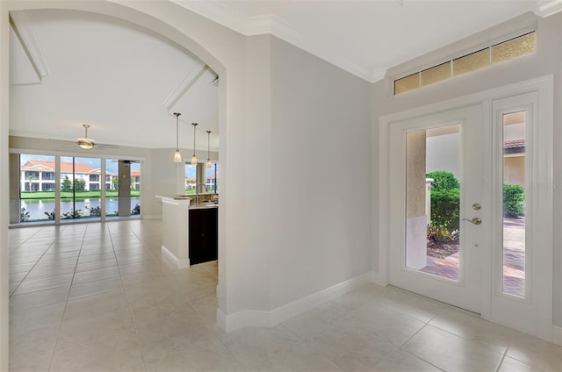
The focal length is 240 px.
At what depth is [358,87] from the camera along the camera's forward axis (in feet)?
10.3

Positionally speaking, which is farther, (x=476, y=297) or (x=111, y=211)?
(x=111, y=211)

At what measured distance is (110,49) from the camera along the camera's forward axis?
2.76 m

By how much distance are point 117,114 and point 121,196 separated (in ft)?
16.4

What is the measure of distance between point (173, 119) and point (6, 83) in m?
4.52

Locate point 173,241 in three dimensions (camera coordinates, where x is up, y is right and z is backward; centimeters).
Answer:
(-95, -184, -407)

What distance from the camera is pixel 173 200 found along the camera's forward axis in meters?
4.04

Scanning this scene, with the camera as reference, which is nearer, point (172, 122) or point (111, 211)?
point (172, 122)

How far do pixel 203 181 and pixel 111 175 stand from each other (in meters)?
3.43

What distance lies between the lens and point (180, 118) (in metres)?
5.12

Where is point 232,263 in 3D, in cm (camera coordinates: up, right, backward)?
(-72, -45, -222)

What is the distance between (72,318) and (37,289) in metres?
1.20

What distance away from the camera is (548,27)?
80.0 inches

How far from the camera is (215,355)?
186cm

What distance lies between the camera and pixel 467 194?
255 cm

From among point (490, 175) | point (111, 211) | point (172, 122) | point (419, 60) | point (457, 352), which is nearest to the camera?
point (457, 352)

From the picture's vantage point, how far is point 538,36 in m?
2.09

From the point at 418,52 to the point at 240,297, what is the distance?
334 centimetres

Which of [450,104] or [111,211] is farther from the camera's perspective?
[111,211]

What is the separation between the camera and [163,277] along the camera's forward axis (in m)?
3.42

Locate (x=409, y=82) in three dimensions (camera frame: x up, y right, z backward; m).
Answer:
(1.31, 1.64, -3.03)

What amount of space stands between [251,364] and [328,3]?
298 cm

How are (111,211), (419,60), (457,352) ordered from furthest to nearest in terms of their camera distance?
1. (111,211)
2. (419,60)
3. (457,352)
